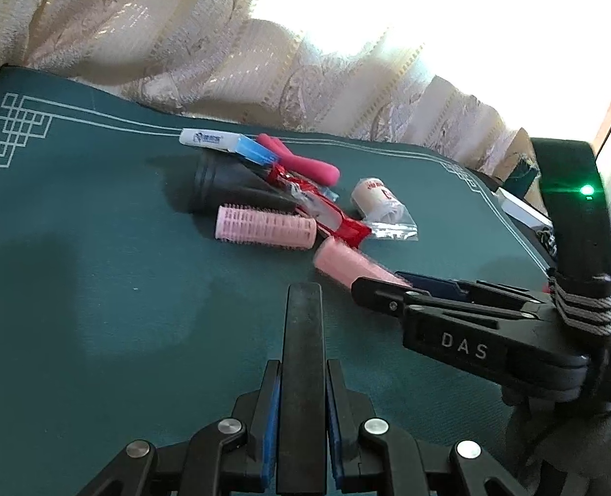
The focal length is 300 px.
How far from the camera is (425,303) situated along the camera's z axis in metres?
0.135

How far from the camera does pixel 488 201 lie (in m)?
0.460

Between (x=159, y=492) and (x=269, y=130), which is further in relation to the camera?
(x=269, y=130)

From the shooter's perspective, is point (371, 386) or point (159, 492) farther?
point (371, 386)

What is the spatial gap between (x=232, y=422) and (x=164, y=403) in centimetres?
7.4

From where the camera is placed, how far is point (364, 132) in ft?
1.511

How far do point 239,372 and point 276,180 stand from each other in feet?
0.525

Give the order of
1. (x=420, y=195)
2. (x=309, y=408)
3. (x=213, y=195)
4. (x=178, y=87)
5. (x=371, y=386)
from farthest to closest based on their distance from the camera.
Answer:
(x=420, y=195)
(x=178, y=87)
(x=213, y=195)
(x=371, y=386)
(x=309, y=408)

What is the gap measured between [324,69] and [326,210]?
0.721 ft

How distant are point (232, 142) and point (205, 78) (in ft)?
0.597

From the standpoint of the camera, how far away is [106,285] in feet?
0.526

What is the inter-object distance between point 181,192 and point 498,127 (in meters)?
0.653

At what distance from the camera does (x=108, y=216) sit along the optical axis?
0.204 metres

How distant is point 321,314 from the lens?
0.409 feet

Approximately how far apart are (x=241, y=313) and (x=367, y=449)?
12.3 centimetres

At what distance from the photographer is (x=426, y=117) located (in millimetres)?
482

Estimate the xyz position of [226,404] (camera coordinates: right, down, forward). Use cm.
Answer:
(-3.9, 7.6, 13.0)

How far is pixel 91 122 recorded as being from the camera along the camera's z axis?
0.266 metres

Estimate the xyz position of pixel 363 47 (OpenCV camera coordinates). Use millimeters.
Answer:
(74, -265, 324)

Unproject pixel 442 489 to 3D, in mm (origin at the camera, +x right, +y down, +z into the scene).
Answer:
(37, 62, 54)

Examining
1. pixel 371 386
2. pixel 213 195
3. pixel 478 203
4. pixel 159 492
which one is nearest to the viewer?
pixel 159 492

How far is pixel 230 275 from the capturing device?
0.194 meters

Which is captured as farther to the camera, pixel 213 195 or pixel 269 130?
pixel 269 130
